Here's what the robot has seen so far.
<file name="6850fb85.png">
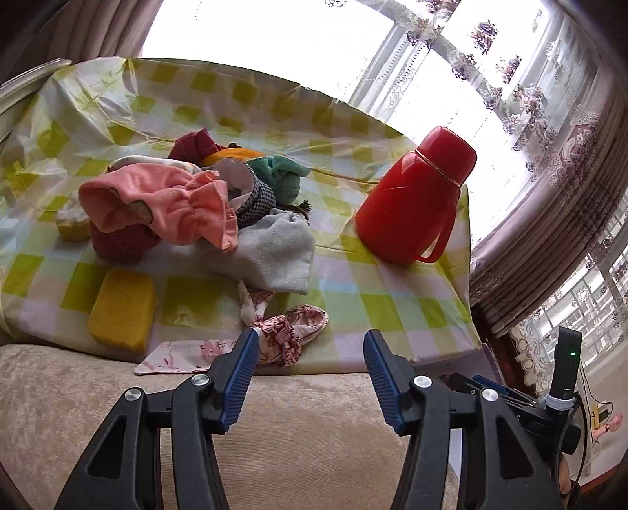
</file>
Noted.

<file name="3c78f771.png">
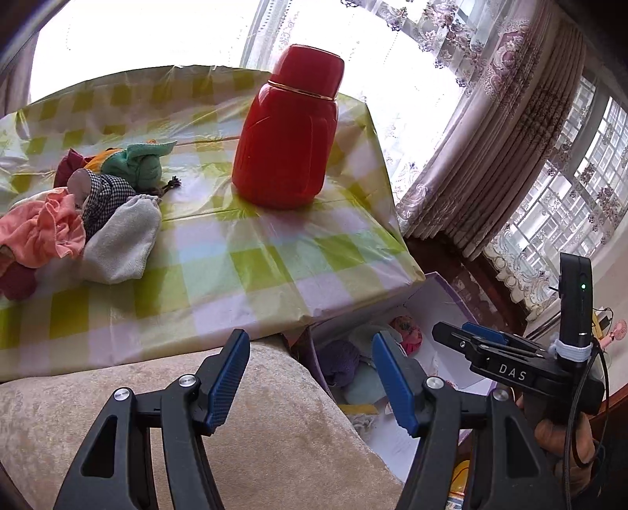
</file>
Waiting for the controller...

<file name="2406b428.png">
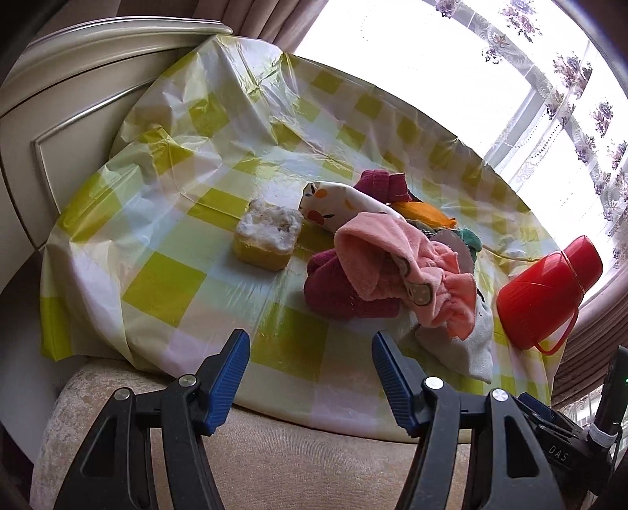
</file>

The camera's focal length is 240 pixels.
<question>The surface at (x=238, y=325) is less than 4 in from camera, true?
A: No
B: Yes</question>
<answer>A</answer>
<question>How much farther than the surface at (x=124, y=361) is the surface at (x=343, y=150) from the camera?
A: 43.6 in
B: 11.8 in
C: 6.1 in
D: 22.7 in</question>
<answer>B</answer>
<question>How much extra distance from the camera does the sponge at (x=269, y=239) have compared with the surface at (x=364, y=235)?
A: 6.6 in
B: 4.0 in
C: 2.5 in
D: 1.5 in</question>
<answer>C</answer>
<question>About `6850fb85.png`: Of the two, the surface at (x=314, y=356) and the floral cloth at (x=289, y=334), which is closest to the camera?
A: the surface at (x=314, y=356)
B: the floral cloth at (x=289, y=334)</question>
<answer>B</answer>
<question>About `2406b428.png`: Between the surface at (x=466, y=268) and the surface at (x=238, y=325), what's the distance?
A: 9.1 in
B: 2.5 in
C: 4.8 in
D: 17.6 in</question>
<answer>A</answer>
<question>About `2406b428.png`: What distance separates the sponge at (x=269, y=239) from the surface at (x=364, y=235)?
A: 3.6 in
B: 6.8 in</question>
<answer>A</answer>
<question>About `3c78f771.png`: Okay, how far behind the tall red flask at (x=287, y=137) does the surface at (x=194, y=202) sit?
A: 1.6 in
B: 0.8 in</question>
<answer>A</answer>
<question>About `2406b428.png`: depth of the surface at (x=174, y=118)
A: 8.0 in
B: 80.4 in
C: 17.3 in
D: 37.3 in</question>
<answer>A</answer>
